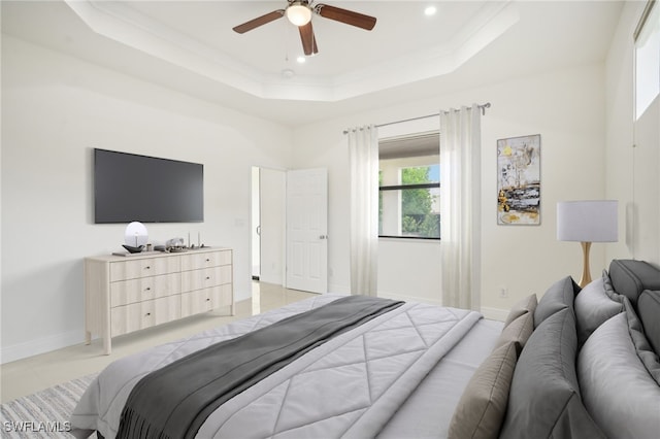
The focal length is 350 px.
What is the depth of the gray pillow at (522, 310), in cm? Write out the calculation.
Opposite edges: (505, 320), (537, 301)
Real span: about 17.9 cm
Span in the image = sqrt((537 - 505)^2 + (320 - 301)^2) = 37 px
Distance from the camera = focal length * real span / span in the image = 350 * 17.9 / 37 = 169.3 cm
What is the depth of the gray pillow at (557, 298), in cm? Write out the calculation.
Opposite edges: (534, 312), (580, 289)
Real span: about 22.9 cm
Span in the image = sqrt((580 - 534)^2 + (312 - 289)^2) = 51 px
Distance from the camera = focal length * real span / span in the image = 350 * 22.9 / 51 = 157.2 cm
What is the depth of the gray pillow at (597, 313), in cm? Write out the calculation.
Opposite edges: (578, 340), (621, 303)
Real span: about 22.3 cm
Span in the image = sqrt((621 - 578)^2 + (340 - 303)^2) = 57 px
Distance from the camera = focal length * real span / span in the image = 350 * 22.3 / 57 = 136.9 cm
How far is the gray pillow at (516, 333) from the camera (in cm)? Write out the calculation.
Opposite edges: (531, 313), (495, 349)
Real span: about 19.7 cm
Span in the image = sqrt((531 - 495)^2 + (349 - 313)^2) = 51 px
Distance from the camera = focal length * real span / span in the image = 350 * 19.7 / 51 = 135.2 cm
